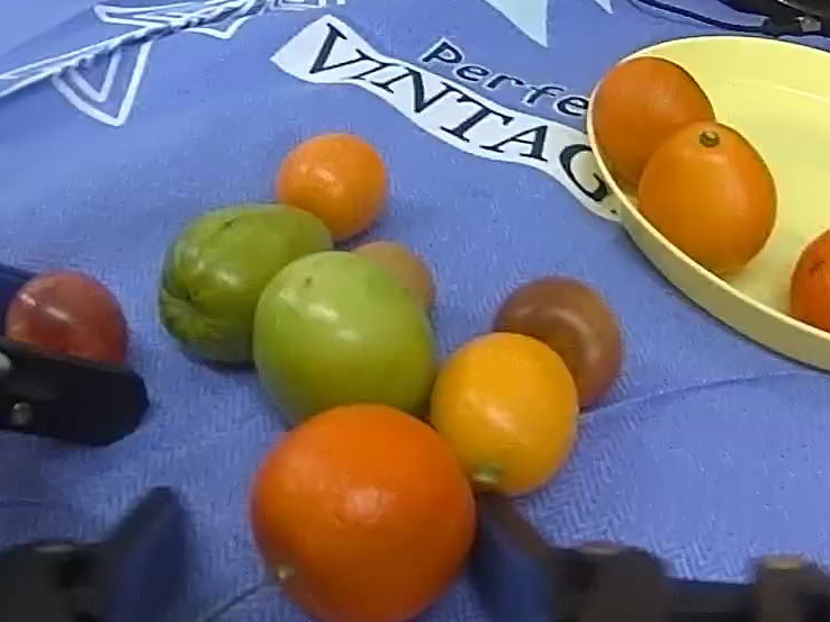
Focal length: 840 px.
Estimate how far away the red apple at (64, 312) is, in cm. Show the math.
Physical size ≈ 2.7 cm
Opposite edges: (10, 303), (126, 324)
Apparent size = √((126 - 10)² + (324 - 303)²) = 118 px
Distance from the camera = focal length × physical size / apparent size = 840 × 2.7 / 118 = 19.2 cm
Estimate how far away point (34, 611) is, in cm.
7.9
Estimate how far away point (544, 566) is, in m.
0.099
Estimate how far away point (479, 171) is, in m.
0.267
